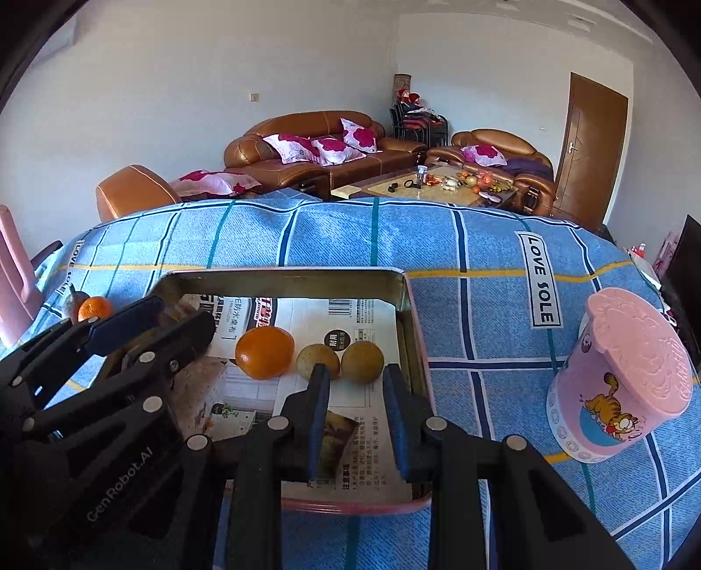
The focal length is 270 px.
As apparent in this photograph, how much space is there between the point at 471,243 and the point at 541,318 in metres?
0.09

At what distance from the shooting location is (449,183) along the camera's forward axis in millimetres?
1514

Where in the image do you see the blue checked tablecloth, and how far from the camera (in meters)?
[481,315], 0.203 meters

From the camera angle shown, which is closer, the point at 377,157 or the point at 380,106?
the point at 377,157

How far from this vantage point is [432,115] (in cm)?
293.2

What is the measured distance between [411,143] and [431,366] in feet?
11.18

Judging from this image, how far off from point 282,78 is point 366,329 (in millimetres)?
2999

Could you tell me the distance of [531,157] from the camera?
93.86 inches

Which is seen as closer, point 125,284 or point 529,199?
point 125,284

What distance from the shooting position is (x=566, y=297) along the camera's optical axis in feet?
0.63

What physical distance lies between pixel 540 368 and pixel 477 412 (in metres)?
0.07

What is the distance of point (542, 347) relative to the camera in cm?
18.1

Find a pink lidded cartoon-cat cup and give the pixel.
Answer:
(622, 377)

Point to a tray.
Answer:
(412, 333)

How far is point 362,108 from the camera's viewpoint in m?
2.94

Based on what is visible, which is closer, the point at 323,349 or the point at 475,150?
the point at 323,349

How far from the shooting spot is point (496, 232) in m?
0.22

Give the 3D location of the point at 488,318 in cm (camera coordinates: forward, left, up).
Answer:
(20.1, -11.0, -1.4)

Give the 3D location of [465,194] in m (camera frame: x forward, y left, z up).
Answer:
(1.418, -0.669, 0.642)

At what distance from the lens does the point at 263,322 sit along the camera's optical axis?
20.5cm
